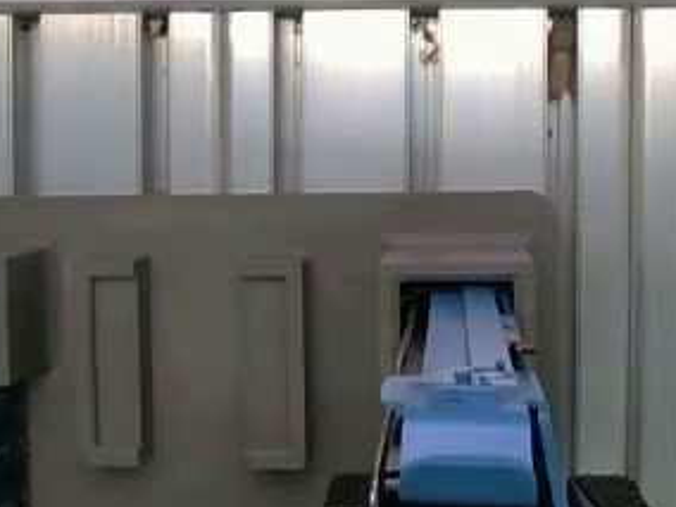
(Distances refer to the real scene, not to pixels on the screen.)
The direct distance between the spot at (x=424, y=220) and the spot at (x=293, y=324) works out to 4.6 centimetres.
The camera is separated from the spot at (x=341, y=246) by 26.8 centimetres.
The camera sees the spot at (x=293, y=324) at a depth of 26.7 centimetres.
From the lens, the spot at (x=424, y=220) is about 26.5 centimetres away.
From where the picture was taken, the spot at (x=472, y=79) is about 26.6 centimetres away.
